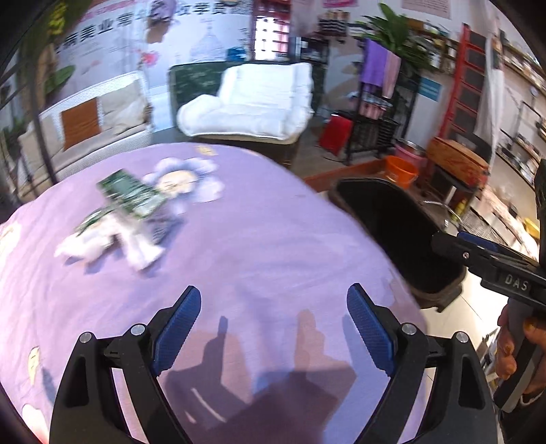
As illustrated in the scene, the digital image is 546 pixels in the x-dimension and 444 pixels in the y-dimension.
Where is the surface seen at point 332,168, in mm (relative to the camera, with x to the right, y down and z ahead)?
(418, -439, 1420)

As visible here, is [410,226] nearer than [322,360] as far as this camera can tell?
No

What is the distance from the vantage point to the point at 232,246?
0.687 feet

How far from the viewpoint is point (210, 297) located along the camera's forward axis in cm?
16.5

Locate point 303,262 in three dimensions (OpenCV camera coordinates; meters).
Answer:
(0.027, 0.030, 0.194)

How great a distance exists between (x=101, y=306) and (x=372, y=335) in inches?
8.89

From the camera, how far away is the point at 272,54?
197.8cm

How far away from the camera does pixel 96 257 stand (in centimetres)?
17.9

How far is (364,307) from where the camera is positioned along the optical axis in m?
0.086

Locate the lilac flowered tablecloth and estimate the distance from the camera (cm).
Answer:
(259, 239), 21.6 cm

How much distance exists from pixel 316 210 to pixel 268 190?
7.1 cm

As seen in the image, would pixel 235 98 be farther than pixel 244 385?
Yes

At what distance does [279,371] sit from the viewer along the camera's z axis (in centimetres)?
11.9

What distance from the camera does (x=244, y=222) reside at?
0.234 metres

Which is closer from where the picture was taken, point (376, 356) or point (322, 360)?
point (376, 356)

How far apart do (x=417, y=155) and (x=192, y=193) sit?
6.325ft

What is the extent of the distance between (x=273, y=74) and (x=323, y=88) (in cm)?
129.1

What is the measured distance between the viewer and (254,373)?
117mm
